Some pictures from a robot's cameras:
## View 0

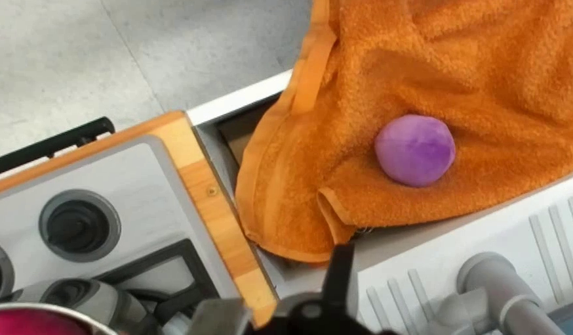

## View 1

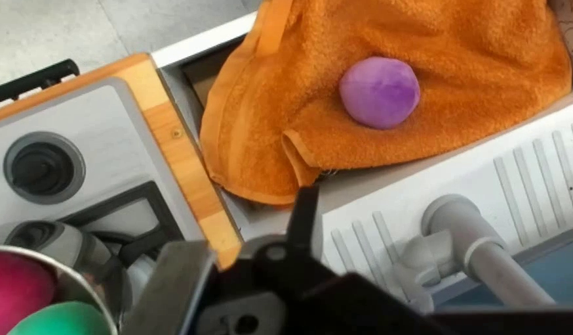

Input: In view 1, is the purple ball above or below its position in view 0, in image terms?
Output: Above.
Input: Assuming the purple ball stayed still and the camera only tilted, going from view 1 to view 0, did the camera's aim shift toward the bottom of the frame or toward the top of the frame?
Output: Toward the top of the frame.
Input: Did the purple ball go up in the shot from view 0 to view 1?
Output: Yes.
